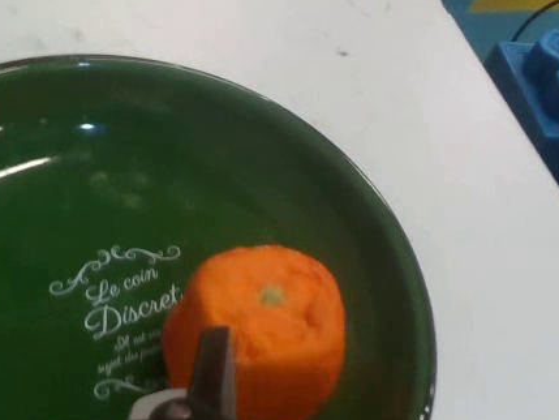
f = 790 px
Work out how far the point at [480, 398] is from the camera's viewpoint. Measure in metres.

About 0.32 m.

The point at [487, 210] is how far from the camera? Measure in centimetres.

About 39 cm.

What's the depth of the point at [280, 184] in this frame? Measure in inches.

About 13 in.

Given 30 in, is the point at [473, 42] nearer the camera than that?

No.

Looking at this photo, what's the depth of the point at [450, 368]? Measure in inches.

About 13 in.

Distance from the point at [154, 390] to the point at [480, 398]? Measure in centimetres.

About 13 cm.

